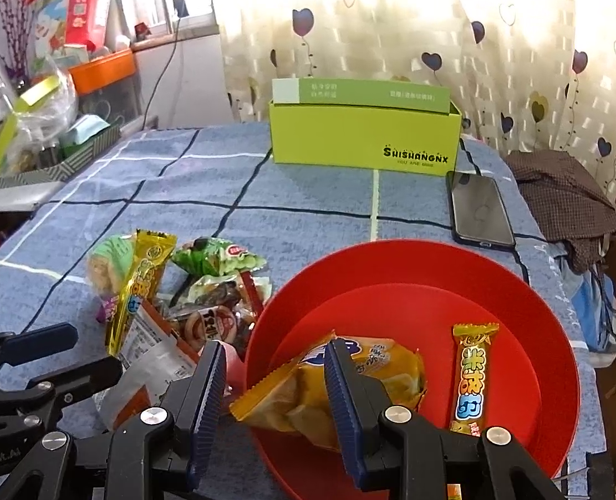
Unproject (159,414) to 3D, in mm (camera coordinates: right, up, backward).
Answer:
(-36, -41, -72)

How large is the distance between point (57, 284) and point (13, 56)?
0.956 metres

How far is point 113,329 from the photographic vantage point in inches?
8.49

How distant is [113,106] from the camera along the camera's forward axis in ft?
2.486

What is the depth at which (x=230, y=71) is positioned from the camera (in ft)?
2.397

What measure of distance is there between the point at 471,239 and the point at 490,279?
0.102 meters

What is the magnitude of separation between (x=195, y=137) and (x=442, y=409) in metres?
0.602

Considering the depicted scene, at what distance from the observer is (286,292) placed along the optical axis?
0.231m

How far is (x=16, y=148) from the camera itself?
0.519 meters

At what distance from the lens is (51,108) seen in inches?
20.84

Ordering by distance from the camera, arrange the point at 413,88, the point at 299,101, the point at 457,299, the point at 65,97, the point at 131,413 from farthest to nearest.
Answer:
the point at 65,97
the point at 299,101
the point at 413,88
the point at 457,299
the point at 131,413

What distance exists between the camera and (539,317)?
0.677ft

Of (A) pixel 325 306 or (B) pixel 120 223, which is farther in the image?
(B) pixel 120 223

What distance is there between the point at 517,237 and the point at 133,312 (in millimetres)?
395

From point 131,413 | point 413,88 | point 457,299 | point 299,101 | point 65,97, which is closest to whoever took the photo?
point 131,413

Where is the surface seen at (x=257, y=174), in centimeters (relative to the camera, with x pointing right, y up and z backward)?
(-7.1, 10.9, -47.6)

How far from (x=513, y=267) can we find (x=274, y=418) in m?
0.280

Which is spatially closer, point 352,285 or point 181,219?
point 352,285

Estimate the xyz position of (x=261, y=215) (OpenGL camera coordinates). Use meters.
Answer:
(-0.054, 0.040, -0.391)

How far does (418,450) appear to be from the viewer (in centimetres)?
6.4

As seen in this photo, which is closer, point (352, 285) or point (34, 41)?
point (352, 285)

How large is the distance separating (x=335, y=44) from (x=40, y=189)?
27.27 inches

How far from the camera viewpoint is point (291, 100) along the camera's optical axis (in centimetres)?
43.5
